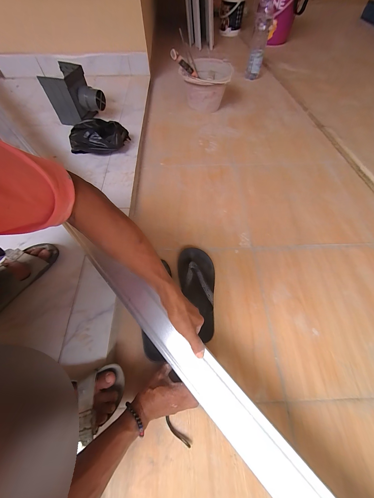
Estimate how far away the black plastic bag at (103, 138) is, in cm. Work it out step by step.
Opposite edges: (69, 138), (130, 139)
True size: about 25.0 cm
Size in pixels = sqrt((130 - 69)^2 + (139 - 138)^2) = 61 px
Focal length: about 200 px
Distance from the camera = focal length * true size / size in pixels = 200 * 25.0 / 61 = 82.0 cm
